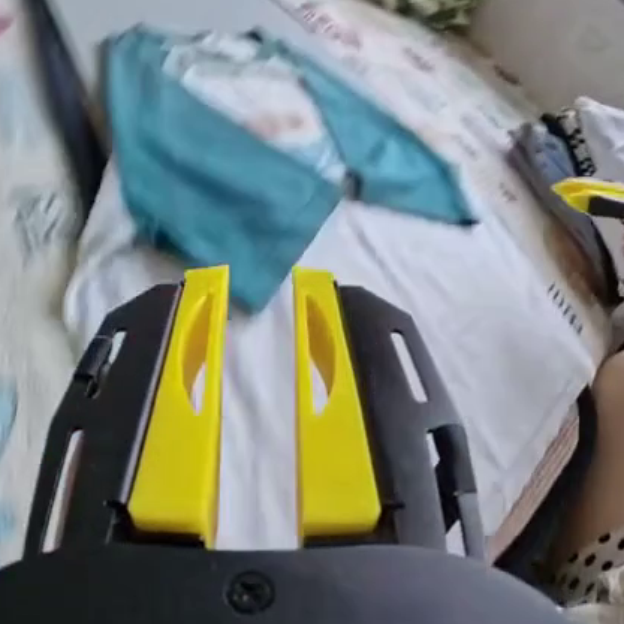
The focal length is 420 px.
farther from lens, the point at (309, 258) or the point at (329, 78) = The point at (329, 78).
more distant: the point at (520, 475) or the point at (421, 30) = The point at (421, 30).
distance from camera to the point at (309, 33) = 1.052m.
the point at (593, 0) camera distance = 1.696m.
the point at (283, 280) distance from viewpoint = 0.564m.
